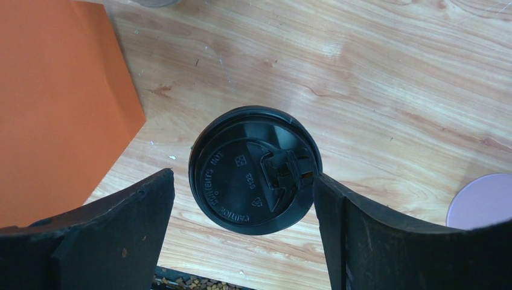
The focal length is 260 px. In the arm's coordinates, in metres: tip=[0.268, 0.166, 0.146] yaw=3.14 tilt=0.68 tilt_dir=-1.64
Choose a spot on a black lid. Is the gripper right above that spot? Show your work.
Black lid: pixel (255, 164)
Spot straight below the gripper: (243, 167)
Gap right in the image ≈ 0.008 m
Gap up in the image ≈ 0.001 m
Image right, in the arm's axes = (cos(yaw), sin(yaw)) = (cos(3.14), sin(3.14)) = (-1.000, 0.002)
Image up, in the arm's axes = (-sin(yaw), cos(yaw)) = (-0.002, -1.000)
Move = gap right × image right + gap up × image up = 0.008 × (-1.000, 0.002) + 0.001 × (-0.002, -1.000) = (-0.008, -0.001) m
New position = tip + move = (0.268, 0.166) + (-0.008, -0.001) = (0.260, 0.165) m
Length of the move = √((-0.008)² + (-0.001)²) = 0.008 m
Lined up (within 0.02 m)? 0.008 < 0.02, so yes
